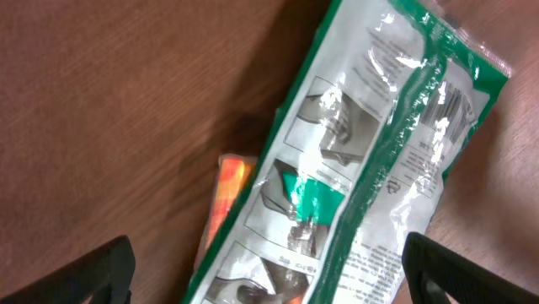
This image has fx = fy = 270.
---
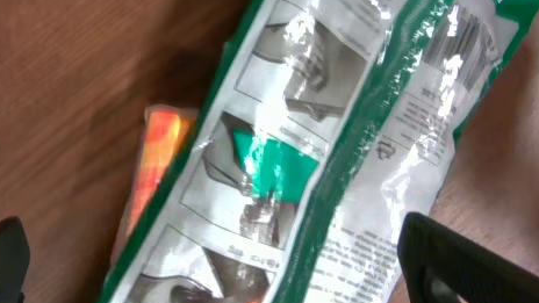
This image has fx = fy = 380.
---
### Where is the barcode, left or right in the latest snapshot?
right

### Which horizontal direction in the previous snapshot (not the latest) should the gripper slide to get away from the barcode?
left

